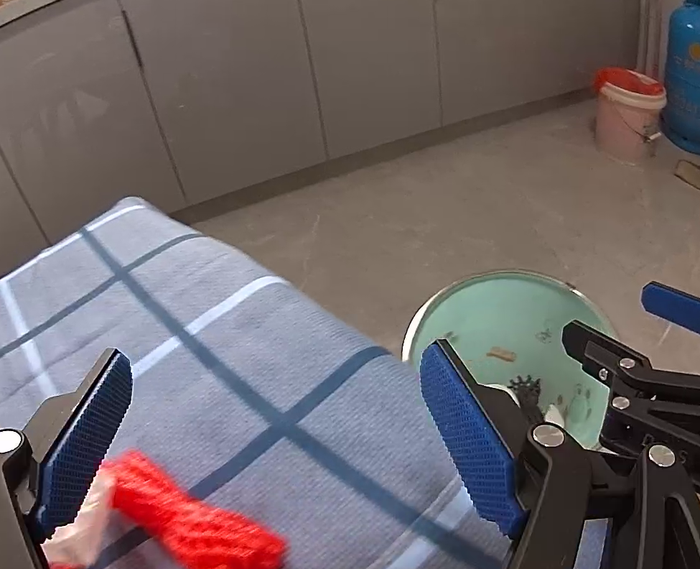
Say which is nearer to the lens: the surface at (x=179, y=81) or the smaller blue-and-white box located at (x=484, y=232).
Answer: I don't see the smaller blue-and-white box anywhere in the frame.
Could you estimate how far the checked cloth located at (x=204, y=337) is from the camera?
Answer: It's about 29.5 cm away.
